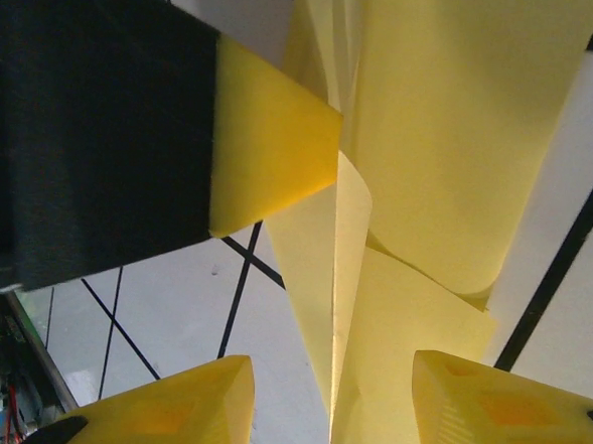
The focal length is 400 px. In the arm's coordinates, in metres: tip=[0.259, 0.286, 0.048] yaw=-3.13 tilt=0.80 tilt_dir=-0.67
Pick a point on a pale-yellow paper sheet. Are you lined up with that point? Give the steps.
Pale-yellow paper sheet: at (448, 76)
Spot straight below the gripper: (404, 338)
Offset right in the image ≈ 0.017 m
Offset up in the image ≈ 0.076 m
Image right, in the arm's axes = (cos(yaw), sin(yaw)) = (cos(-3.13), sin(-3.13)) = (-1.000, -0.012)
Image up, in the arm's axes = (-sin(yaw), cos(yaw)) = (0.012, -1.000)
Move = offset right × image right + offset up × image up = 0.017 × (-1.000, -0.012) + 0.076 × (0.012, -1.000) = (-0.016, -0.076) m
Goal = tip + move = (0.259, 0.286) + (-0.016, -0.076) = (0.243, 0.210) m
Length of the move = √((-0.016)² + (-0.076)²) = 0.078 m
Lined up (within 0.02 m)? 0.078 ≥ 0.02, so no
